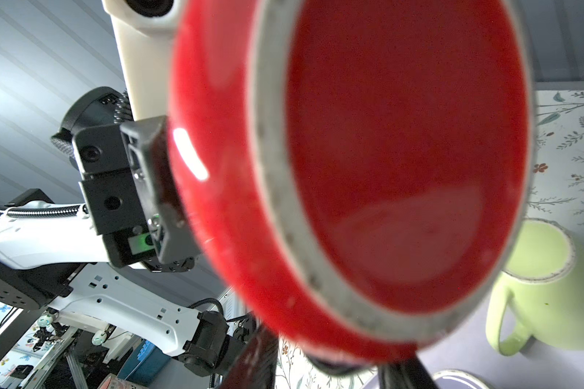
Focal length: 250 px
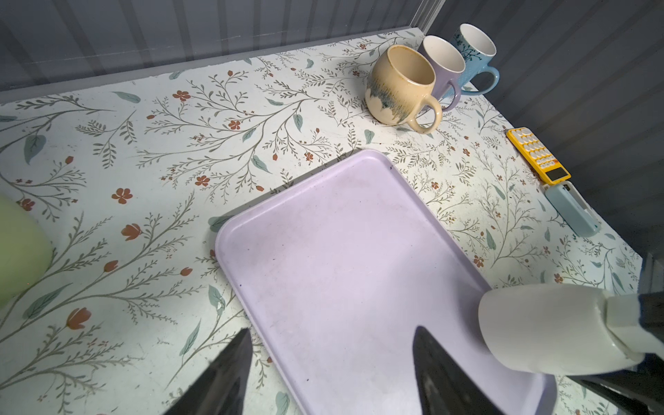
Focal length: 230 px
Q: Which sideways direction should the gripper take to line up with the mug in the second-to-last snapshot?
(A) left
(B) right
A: B
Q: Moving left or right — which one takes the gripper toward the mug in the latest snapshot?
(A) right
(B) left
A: A
